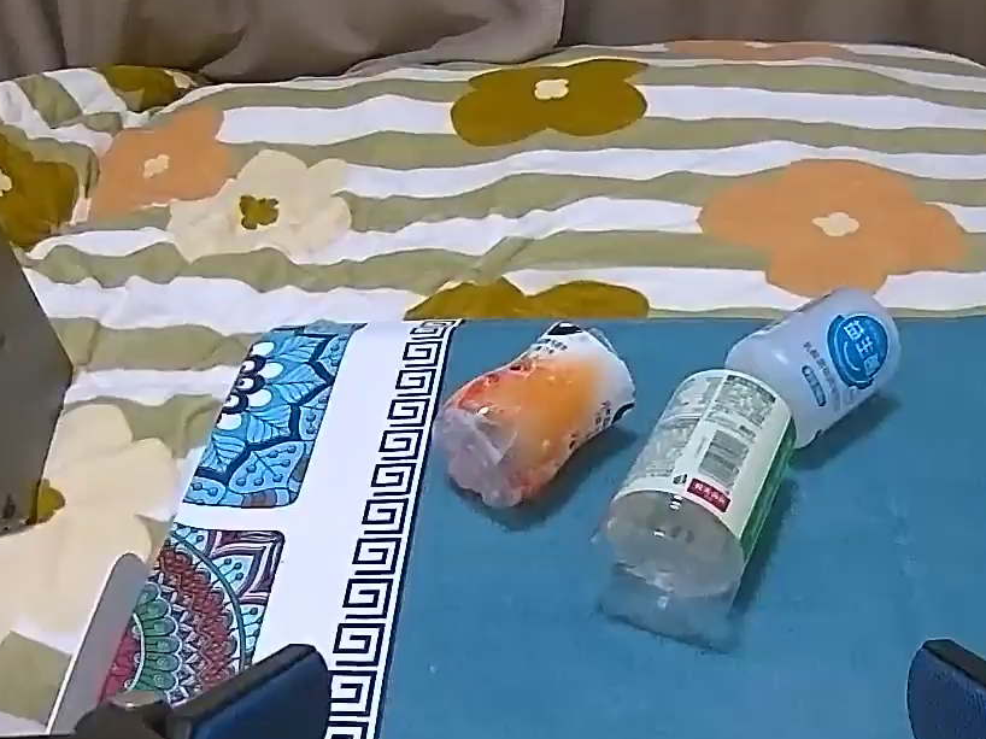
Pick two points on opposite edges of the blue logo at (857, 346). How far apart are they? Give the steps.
Real size ≈ 3.5 cm
Opposite edges: (857, 315), (857, 388)
Size in the image = 388 - 315 = 73 px
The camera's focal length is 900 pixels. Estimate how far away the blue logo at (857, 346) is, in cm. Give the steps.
Distance = focal length * real size / size in the image = 900 * 3.5 / 73 = 43.2 cm
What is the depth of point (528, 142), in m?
1.044
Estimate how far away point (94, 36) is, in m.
1.238
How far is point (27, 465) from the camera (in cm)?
64.9
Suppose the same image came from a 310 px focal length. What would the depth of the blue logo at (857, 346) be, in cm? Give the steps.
Distance = focal length * real size / size in the image = 310 * 3.5 / 73 = 14.9 cm
